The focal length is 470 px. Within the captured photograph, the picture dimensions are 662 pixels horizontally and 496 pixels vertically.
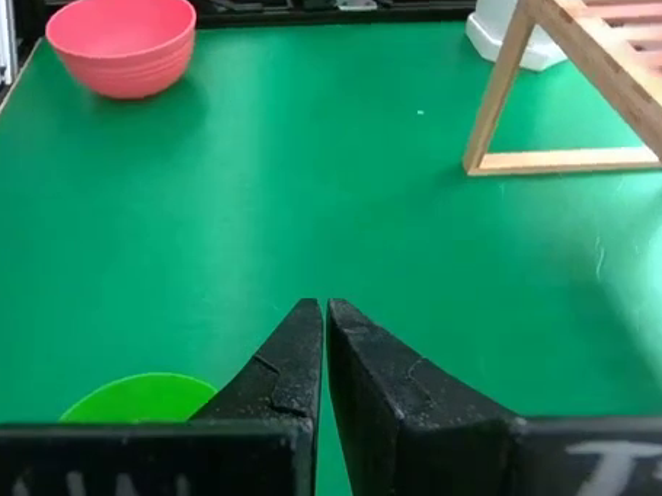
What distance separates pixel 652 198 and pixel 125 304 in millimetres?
458

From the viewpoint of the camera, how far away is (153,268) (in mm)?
357

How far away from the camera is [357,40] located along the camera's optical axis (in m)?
0.62

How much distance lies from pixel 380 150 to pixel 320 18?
28.5cm

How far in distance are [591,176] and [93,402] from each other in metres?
0.46

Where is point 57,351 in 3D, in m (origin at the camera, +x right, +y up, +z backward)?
(-0.186, -0.070, -0.306)

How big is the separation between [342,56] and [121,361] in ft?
1.48

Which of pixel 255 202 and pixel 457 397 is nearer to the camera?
pixel 457 397

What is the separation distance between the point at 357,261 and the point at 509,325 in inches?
4.67

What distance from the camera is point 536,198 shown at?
0.44 meters

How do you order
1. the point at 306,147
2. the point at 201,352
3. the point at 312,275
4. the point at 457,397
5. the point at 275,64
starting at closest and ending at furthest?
the point at 457,397
the point at 201,352
the point at 312,275
the point at 306,147
the point at 275,64

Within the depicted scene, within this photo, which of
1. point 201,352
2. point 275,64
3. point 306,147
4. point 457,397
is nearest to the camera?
point 457,397

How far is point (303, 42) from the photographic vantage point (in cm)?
61.1

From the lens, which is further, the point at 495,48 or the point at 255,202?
the point at 495,48

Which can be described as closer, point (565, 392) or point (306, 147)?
point (565, 392)

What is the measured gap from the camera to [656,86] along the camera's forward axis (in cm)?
24.3

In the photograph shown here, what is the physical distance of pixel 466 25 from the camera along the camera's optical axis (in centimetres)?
66.5

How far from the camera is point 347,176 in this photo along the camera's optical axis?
443 millimetres

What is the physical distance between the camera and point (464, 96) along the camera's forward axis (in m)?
0.54

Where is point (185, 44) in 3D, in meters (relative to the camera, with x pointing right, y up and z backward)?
(-0.152, 0.213, -0.482)

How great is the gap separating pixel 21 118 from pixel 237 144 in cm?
24.3

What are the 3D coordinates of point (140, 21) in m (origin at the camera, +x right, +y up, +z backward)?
(-0.222, 0.264, -0.530)

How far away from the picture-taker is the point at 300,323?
0.297 feet
